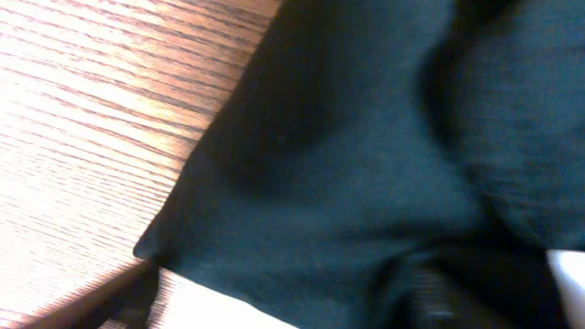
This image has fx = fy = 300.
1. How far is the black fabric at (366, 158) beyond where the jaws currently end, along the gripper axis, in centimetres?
2.6
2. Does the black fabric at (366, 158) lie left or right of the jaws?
right
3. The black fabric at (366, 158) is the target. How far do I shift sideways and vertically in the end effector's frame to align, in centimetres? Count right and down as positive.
(2.7, -2.8)
